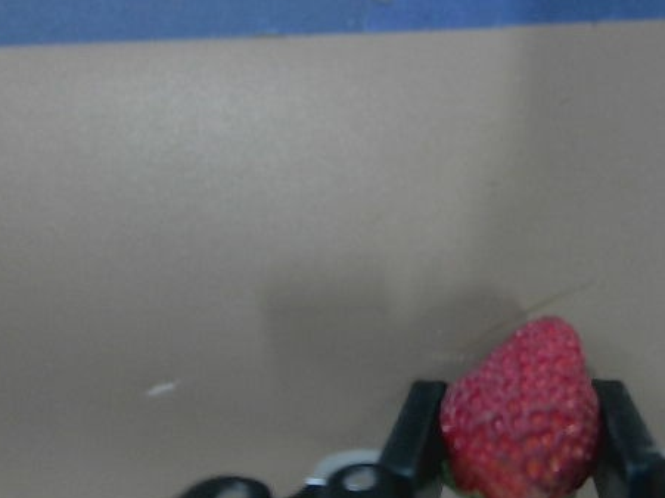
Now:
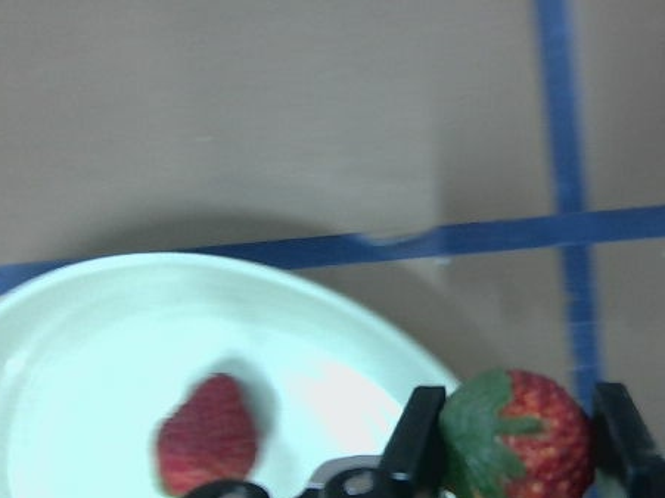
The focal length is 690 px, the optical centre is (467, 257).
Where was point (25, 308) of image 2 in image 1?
out of view
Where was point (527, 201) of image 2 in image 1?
out of view
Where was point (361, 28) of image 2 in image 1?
out of view
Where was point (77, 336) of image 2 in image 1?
out of view
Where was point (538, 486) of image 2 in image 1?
moved
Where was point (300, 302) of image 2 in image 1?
out of view
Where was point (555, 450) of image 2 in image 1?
moved
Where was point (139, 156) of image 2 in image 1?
out of view
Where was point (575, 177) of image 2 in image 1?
out of view
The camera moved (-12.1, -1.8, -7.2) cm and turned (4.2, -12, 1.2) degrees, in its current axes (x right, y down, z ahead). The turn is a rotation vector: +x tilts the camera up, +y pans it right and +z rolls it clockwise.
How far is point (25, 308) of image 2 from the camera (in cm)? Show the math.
Match in image 1: out of view, so can't triangulate
Depth ~ 20.2 cm
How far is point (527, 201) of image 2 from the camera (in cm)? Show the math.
Match in image 1: out of view, so can't triangulate
Depth ~ 20.4 cm
